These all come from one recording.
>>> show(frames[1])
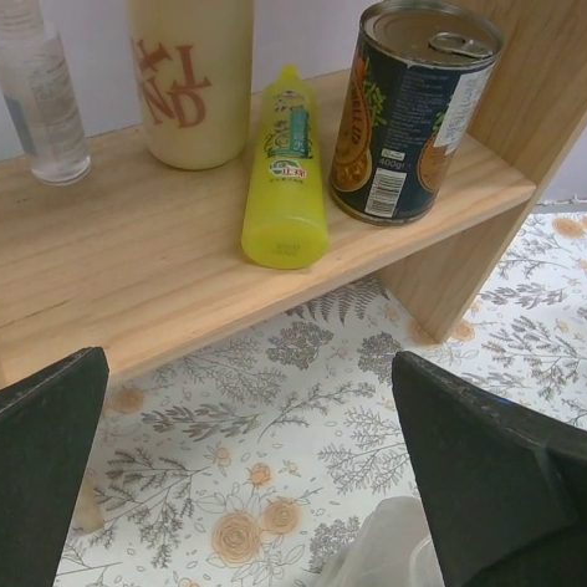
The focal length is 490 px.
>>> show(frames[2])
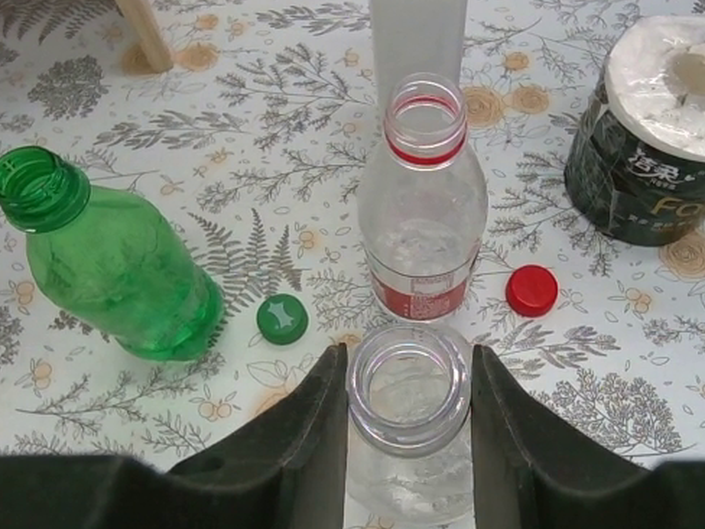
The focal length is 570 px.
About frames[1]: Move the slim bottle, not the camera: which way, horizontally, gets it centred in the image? right
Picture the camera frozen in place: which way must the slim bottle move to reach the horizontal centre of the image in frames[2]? right
